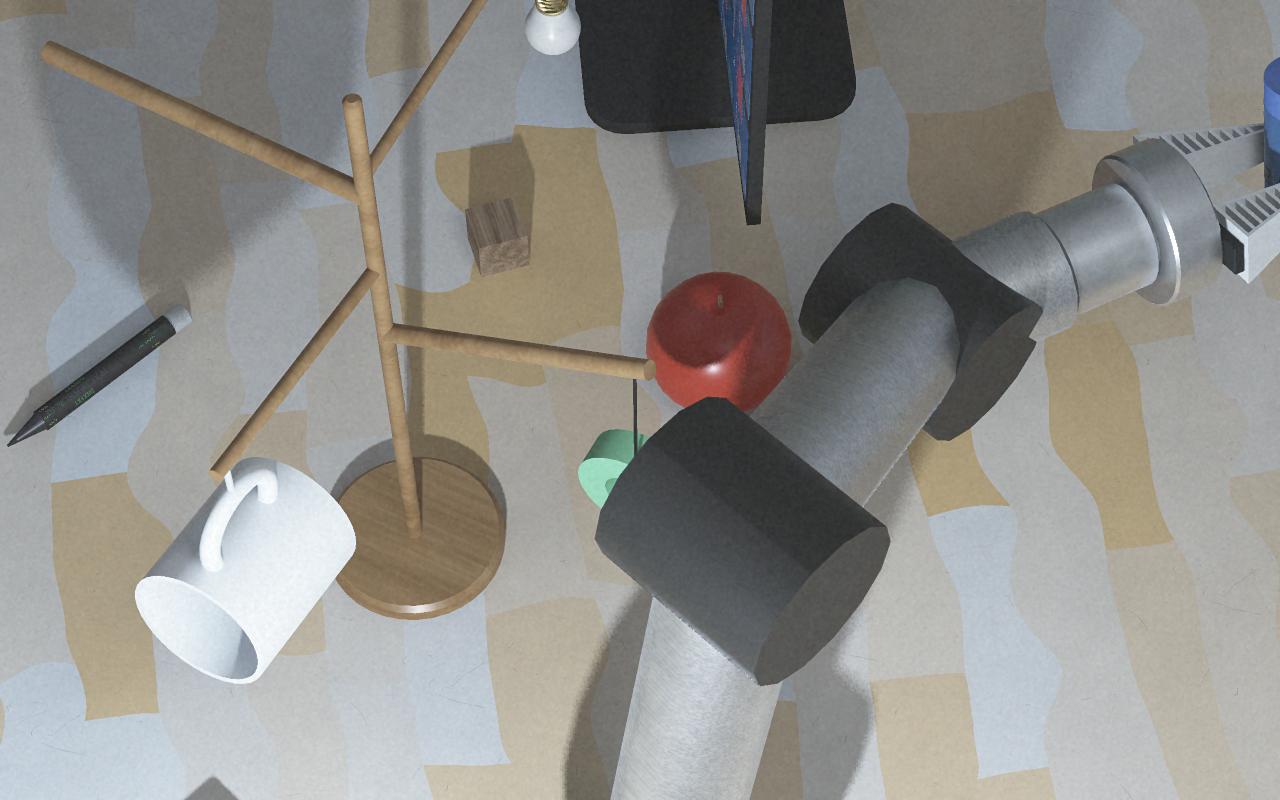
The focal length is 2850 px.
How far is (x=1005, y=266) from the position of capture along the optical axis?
1373 millimetres

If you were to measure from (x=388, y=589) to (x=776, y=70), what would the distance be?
432 mm

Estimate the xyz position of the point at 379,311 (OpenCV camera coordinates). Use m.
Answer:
(-0.128, -0.044, 1.407)

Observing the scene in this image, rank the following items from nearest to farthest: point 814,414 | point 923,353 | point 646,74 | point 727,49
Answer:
1. point 814,414
2. point 923,353
3. point 727,49
4. point 646,74

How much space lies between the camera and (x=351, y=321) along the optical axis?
1.694 metres

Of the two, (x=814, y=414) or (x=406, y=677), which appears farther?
(x=406, y=677)

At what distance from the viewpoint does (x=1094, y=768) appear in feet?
5.043

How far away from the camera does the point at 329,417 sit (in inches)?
65.28

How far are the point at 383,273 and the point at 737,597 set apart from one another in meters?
0.345

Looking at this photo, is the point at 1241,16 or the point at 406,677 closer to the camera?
the point at 406,677

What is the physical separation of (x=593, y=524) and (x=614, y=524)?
0.481m

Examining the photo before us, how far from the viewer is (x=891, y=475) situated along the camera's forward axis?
1.635 m

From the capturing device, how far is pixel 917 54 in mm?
1800

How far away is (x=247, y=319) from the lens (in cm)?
169.5

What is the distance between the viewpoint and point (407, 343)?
1.418 m

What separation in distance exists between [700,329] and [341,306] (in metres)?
0.296

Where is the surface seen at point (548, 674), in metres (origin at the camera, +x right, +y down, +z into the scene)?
(-0.050, 0.151, 1.569)

